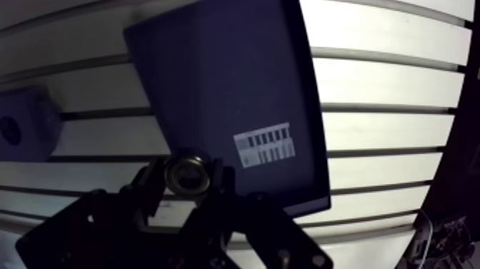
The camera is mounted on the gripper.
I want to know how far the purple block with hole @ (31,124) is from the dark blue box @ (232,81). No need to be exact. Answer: 8 inches
